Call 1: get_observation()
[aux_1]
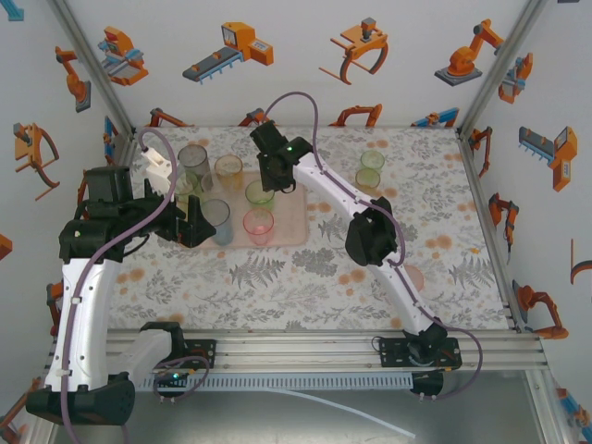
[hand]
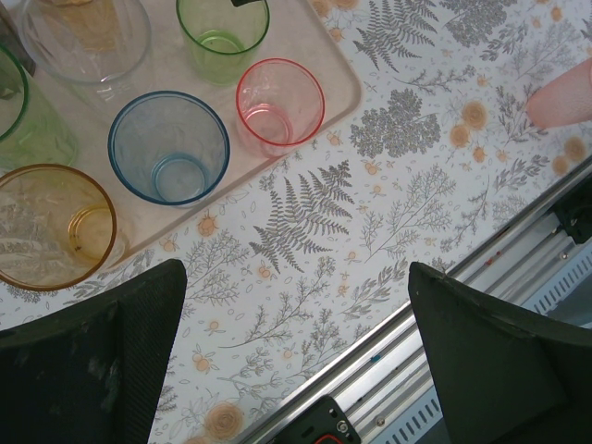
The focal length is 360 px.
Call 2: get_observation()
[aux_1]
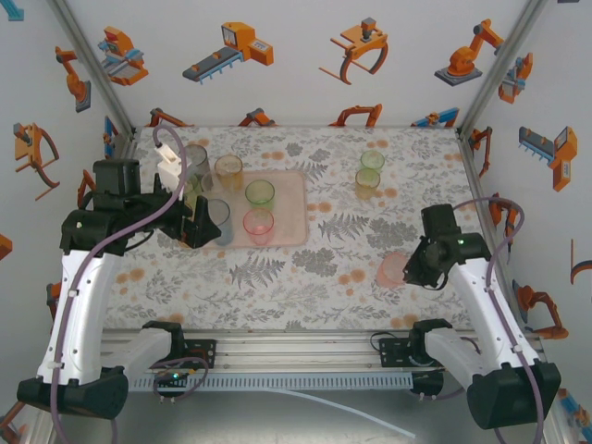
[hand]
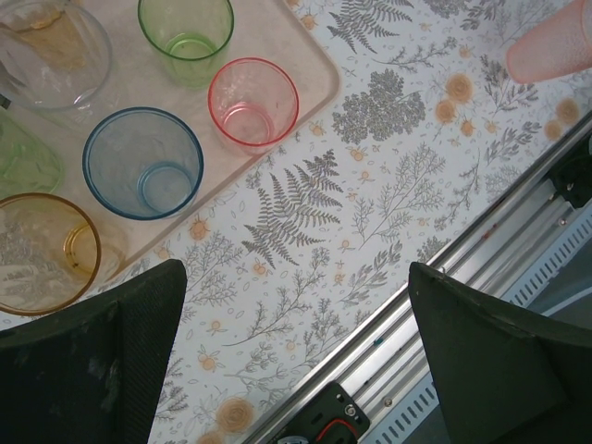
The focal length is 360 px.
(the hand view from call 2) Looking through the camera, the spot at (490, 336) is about 85 mm away.
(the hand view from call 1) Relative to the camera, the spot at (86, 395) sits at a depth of 80 mm.
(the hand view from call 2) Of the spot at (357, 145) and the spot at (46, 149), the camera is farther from the spot at (357, 145).
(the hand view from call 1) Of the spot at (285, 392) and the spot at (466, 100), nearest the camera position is the spot at (285, 392).
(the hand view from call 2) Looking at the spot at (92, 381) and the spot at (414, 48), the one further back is the spot at (414, 48).
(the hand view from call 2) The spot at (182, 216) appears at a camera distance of 400 mm.
